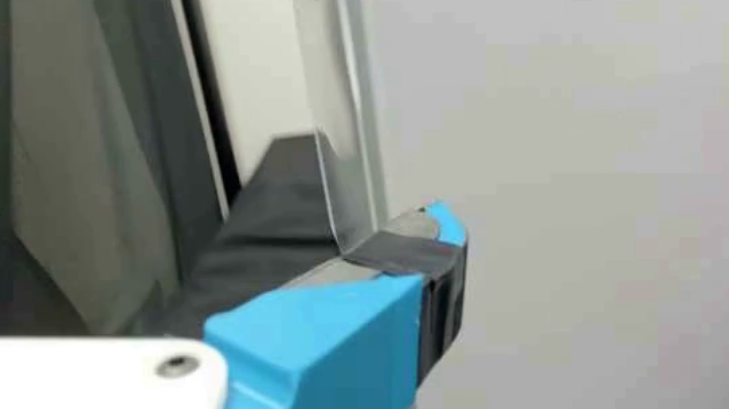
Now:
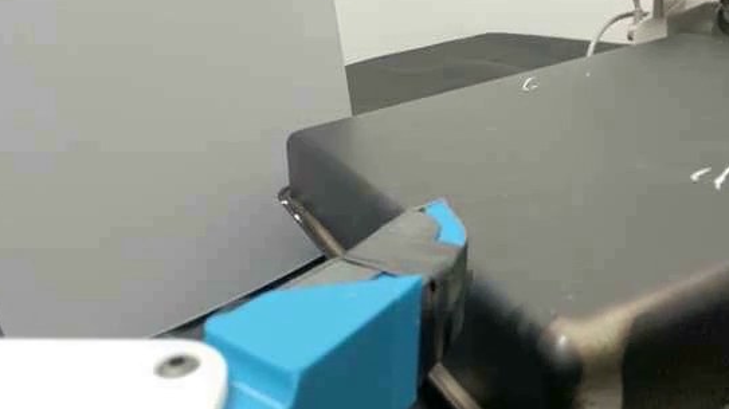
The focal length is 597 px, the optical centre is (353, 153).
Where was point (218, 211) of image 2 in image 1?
[722, 346]
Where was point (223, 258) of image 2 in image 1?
out of view
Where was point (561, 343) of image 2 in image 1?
out of view
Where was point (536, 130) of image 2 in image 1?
out of view
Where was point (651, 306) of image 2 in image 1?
out of view
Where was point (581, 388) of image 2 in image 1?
out of view
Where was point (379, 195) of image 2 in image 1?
out of view
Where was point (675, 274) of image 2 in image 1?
out of view
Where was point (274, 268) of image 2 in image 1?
out of view
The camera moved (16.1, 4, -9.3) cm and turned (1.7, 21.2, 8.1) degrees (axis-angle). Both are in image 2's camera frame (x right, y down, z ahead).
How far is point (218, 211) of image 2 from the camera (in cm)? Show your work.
In image 1: (722, 346)
Lens distortion: too large to triangulate
Depth: about 41.2 cm
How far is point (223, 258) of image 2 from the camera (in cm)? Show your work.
In image 1: out of view, so can't triangulate
Depth: about 42.1 cm
